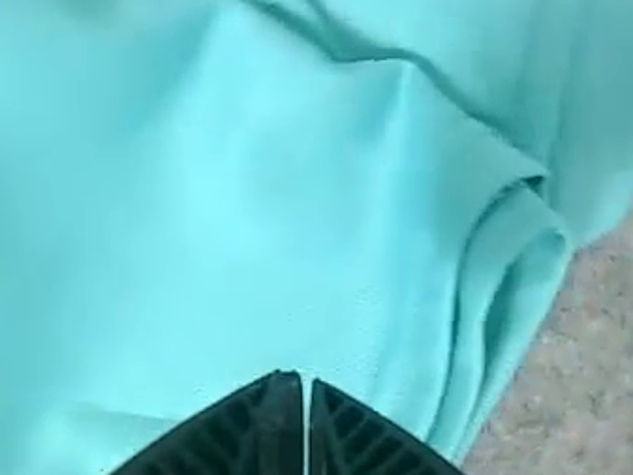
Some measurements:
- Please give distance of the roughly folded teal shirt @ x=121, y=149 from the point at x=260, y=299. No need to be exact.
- They're about 5 cm apart.
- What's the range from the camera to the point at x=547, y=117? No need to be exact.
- It's roughly 18 cm from the lens.
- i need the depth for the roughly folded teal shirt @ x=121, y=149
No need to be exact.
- 19 cm.
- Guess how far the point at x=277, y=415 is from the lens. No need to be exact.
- The camera is 12 cm from the point at x=277, y=415.
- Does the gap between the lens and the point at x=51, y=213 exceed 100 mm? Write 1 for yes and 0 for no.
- 1
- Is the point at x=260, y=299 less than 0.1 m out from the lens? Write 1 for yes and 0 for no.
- 0
